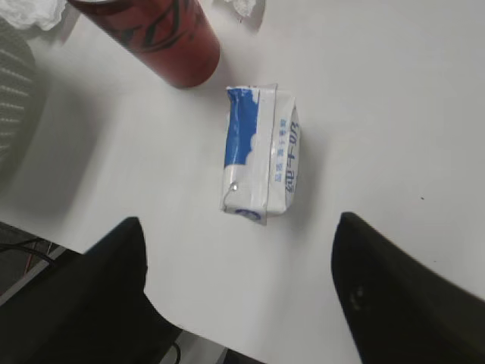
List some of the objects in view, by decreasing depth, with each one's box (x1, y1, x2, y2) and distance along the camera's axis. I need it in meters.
- gray plastic basket: [0, 17, 36, 171], 0.249 m
- red soda can: [68, 0, 220, 88], 0.216 m
- blue white milk carton: [221, 86, 301, 224], 0.185 m

